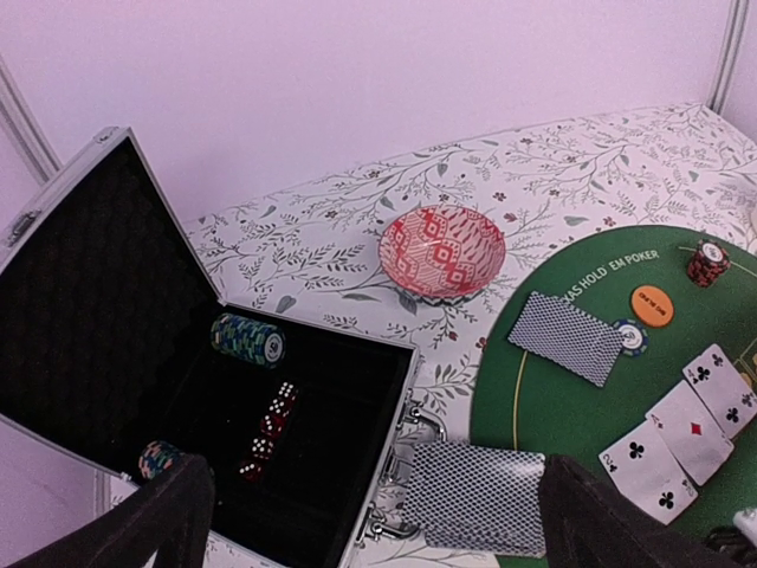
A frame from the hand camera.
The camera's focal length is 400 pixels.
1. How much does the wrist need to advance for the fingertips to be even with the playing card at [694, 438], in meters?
Depth-wise, along the approach, the playing card at [694, 438] lies in front of the fingers by 0.108 meters.
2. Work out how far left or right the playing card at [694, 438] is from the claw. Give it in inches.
The lateral move that lines the hand up with the playing card at [694, 438] is 10.8 inches to the right.
